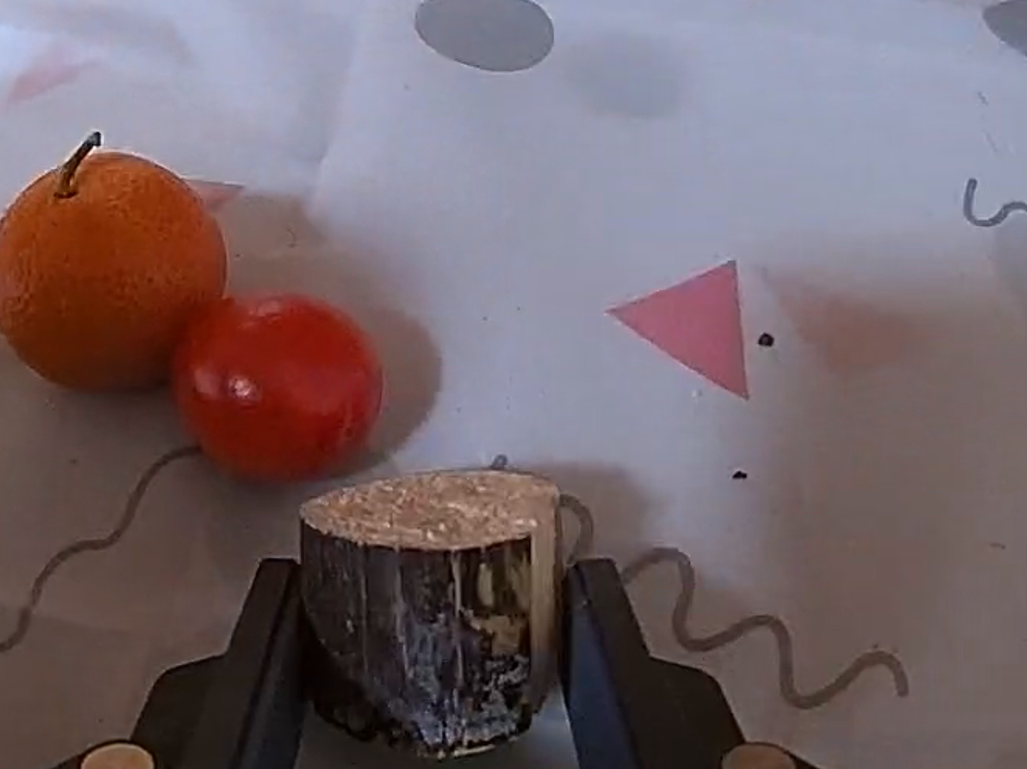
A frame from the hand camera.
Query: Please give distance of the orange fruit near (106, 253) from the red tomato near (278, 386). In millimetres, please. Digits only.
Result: 33
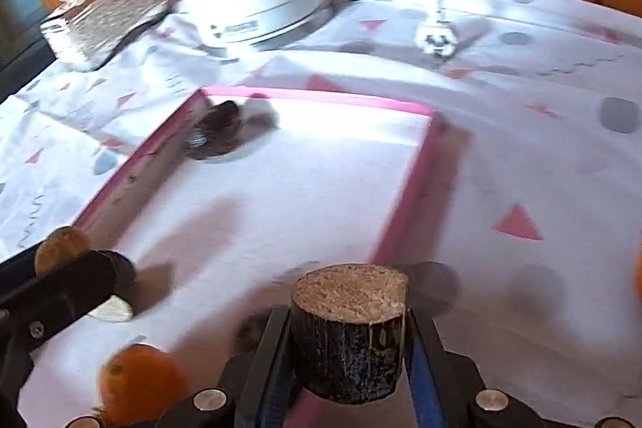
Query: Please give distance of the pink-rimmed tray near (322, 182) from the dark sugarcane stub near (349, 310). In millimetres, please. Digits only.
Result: 156
